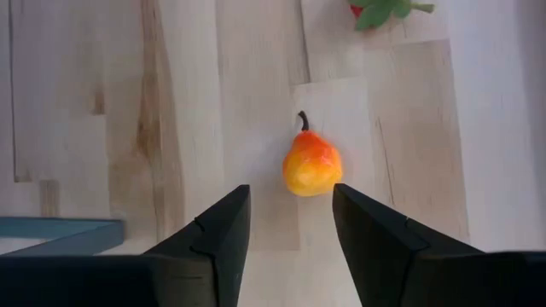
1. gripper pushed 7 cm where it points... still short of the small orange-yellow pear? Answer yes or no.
No
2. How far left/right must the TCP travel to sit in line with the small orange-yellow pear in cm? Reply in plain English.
For the fingers to line up with the small orange-yellow pear, the hand should shift 0.9 cm right.
